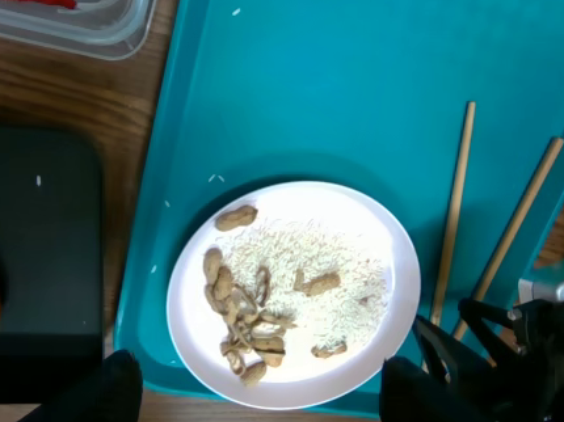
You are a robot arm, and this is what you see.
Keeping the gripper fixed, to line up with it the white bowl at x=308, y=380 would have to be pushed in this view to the left.
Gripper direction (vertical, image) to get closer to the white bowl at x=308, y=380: down.
